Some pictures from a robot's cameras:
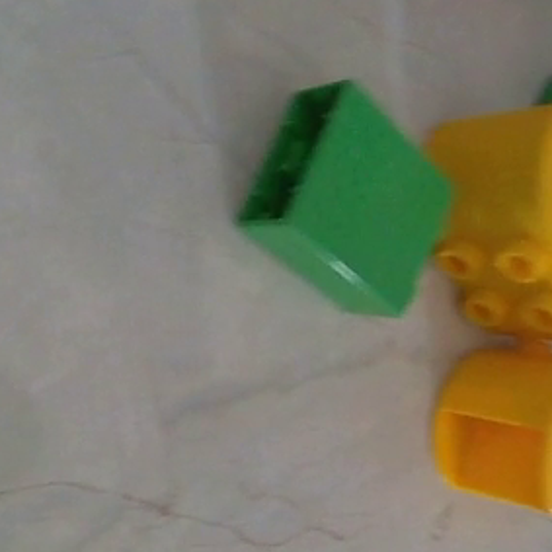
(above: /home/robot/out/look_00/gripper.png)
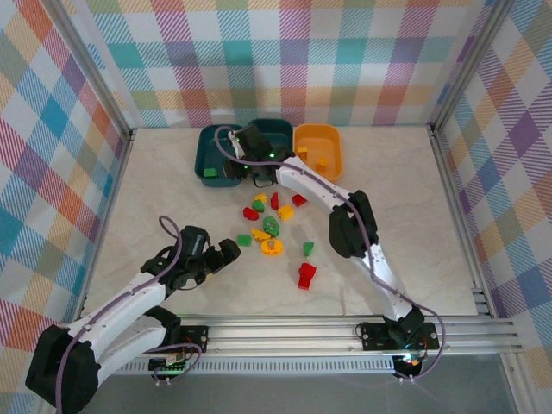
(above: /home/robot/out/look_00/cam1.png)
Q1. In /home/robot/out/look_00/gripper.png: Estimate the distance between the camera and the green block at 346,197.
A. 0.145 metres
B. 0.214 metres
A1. A

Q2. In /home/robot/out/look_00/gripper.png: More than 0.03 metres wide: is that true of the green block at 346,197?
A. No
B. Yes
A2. B

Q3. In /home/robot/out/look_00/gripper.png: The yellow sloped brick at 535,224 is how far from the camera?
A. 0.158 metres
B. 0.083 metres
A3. A

